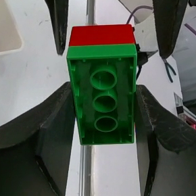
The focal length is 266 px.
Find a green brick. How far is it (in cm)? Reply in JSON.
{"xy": [104, 97], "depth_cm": 14.0}
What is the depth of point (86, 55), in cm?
12.0
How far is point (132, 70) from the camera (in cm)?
12.8
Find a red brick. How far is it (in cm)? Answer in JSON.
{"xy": [101, 35], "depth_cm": 13.3}
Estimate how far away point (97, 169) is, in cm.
54.0
